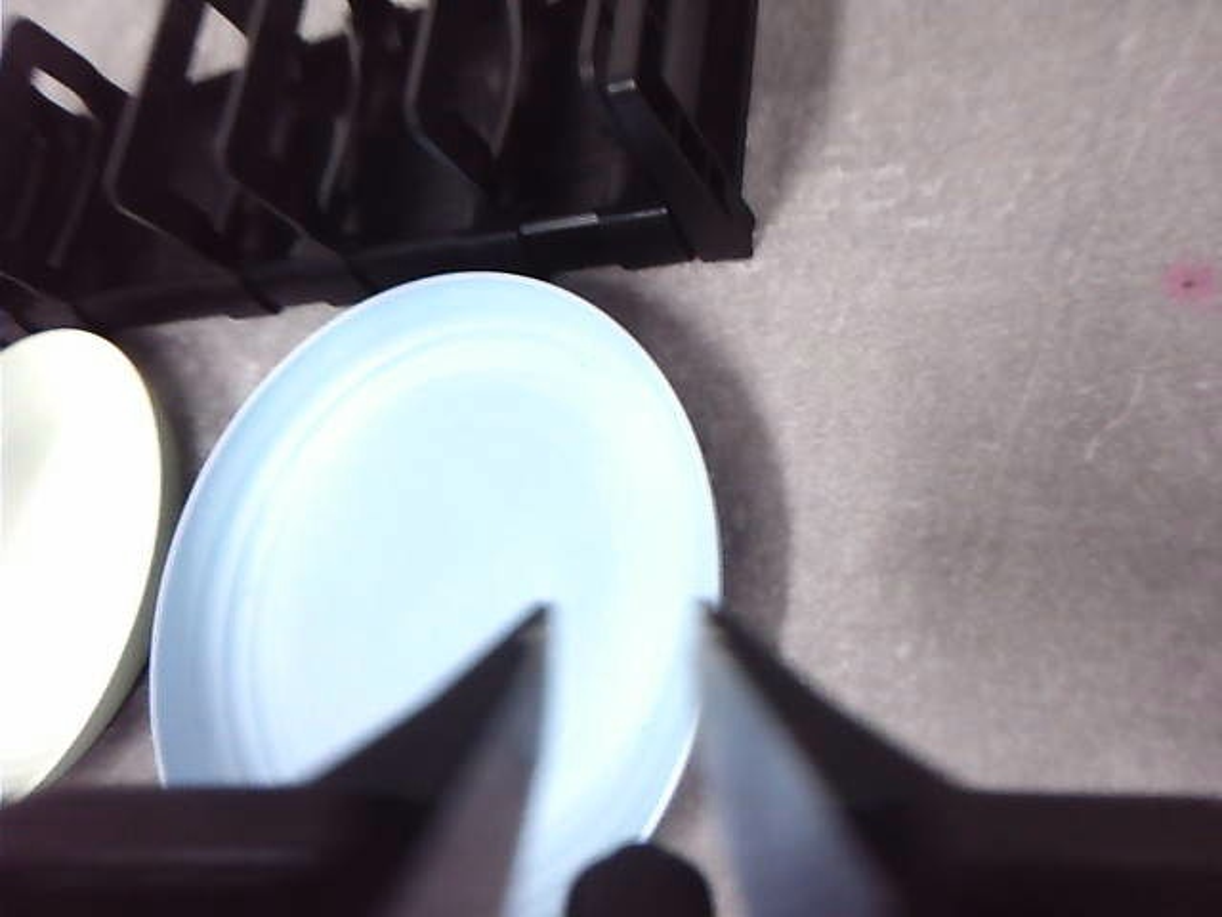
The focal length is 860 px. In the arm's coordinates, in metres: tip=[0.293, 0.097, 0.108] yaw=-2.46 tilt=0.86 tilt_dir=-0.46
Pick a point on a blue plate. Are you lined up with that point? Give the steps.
Blue plate: pixel (468, 453)
Spot straight below the gripper: (790, 695)
Gap right in the picture ≈ -0.103 m
Gap up in the picture ≈ 0.081 m
Picture right, in the arm's axes = (cos(yaw), sin(yaw)) = (cos(-2.46), sin(-2.46)) = (-0.777, -0.630)
Picture up, in the arm's axes = (-sin(yaw), cos(yaw)) = (0.630, -0.777)
Move = gap right · picture right + gap up · picture up = -0.103 · (-0.777, -0.630) + 0.081 · (0.630, -0.777) = (0.131, 0.002) m
Target = tip + move = (0.293, 0.097) + (0.131, 0.002) = (0.424, 0.099) m
Distance to move = √(0.131² + 0.002²) = 0.131 m
Lined up (within 0.02 m)? 0.131 ≥ 0.02, so no
